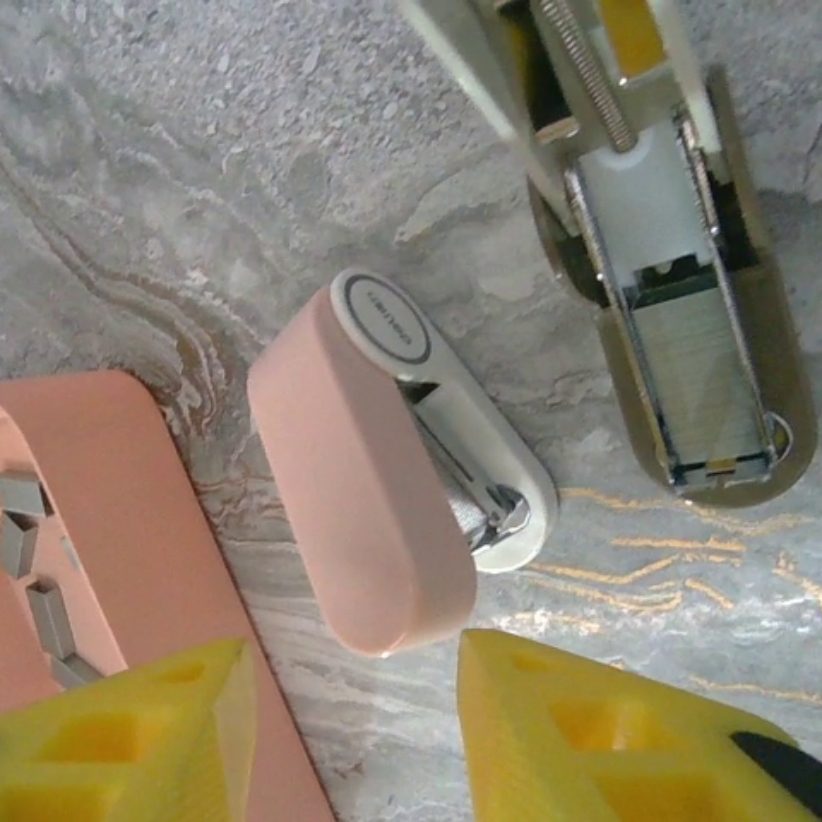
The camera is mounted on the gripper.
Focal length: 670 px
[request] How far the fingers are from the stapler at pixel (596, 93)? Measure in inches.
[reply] about 3.2 in
